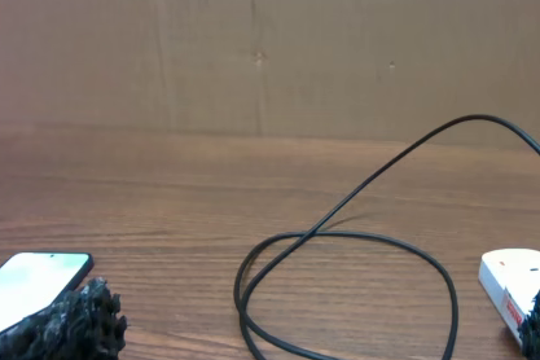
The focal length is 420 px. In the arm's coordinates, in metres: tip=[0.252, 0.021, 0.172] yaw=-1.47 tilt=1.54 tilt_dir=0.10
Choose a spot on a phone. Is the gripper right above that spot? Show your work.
Phone: pixel (35, 276)
Going straight down, the gripper lands: below the picture
Gap right in the picture ≈ -0.249 m
Gap up in the picture ≈ 0.198 m
Picture right, in the arm's axes = (cos(yaw), sin(yaw)) = (cos(-1.47), sin(-1.47)) = (0.101, -0.995)
Picture up, in the arm's axes = (-sin(yaw), cos(yaw)) = (0.995, 0.101)
Move = gap right * picture right + gap up * picture up = -0.249 * (0.101, -0.995) + 0.198 * (0.995, 0.101) = (0.172, 0.268) m
Target = tip + move = (0.252, 0.021) + (0.172, 0.268) = (0.424, 0.289) m
Length of the move = sqrt(0.172^2 + 0.268^2) = 0.318 m
Lined up (within 0.02 m)? 0.318 >= 0.02, so no
